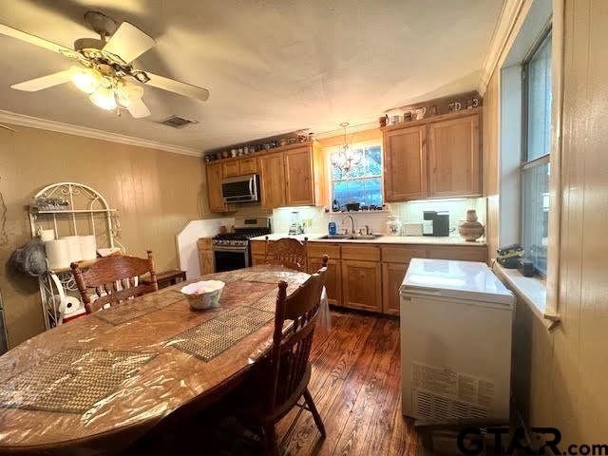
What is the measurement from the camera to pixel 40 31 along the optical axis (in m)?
1.40

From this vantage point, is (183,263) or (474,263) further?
(183,263)

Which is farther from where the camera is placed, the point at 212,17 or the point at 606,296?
the point at 212,17

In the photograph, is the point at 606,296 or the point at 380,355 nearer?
the point at 606,296

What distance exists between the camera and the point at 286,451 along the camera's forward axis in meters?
1.33

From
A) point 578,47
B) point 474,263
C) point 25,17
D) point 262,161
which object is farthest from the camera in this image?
point 262,161

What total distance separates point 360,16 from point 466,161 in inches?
71.1

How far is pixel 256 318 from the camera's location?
121 centimetres

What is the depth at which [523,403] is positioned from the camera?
1420mm

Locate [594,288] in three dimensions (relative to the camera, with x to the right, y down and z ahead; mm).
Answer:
(859, 179, 740)

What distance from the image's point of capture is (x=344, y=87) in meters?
2.25

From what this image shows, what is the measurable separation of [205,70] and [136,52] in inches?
23.2

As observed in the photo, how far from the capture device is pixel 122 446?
2.05ft

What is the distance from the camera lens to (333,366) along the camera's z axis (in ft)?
6.67

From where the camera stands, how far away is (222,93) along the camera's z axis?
2234mm

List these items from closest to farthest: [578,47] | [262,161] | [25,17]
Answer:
[578,47] < [25,17] < [262,161]

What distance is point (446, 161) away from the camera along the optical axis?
8.61ft

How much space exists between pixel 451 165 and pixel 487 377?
2.01 metres

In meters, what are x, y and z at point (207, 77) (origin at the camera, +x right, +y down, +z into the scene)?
(-0.75, -1.18, 1.96)

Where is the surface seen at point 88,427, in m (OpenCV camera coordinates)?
(-0.54, 0.50, 0.63)

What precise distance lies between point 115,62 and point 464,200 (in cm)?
329

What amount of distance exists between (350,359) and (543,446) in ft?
4.02

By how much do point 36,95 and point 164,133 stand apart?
4.08ft
